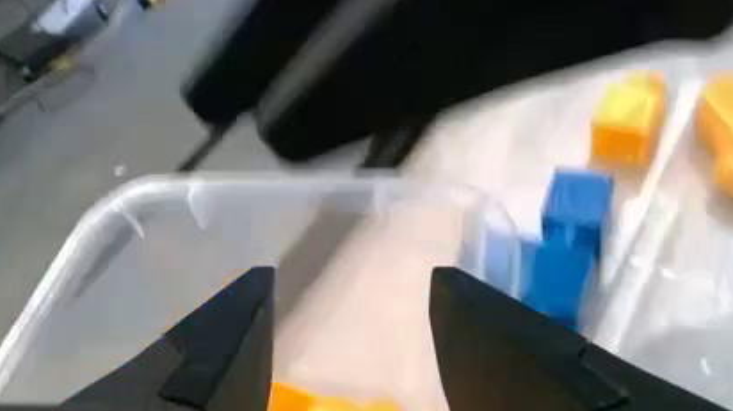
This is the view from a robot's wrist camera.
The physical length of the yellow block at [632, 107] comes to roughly 0.057 meters.
